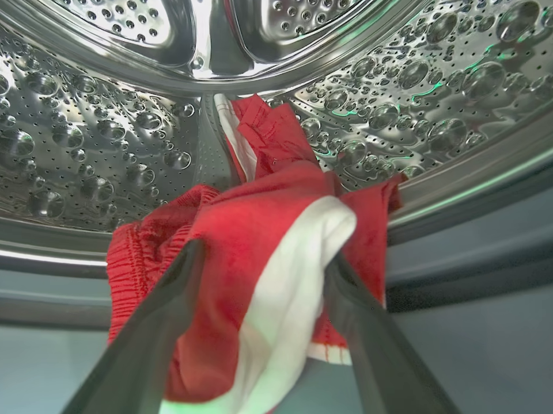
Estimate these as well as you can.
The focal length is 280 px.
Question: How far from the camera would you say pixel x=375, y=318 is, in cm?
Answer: 6.8 cm

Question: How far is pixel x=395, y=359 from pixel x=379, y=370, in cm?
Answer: 0.4 cm

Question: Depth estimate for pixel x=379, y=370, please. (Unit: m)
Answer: 0.060 m

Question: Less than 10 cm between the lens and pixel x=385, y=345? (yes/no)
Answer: Yes

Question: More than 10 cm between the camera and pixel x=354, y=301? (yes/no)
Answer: No

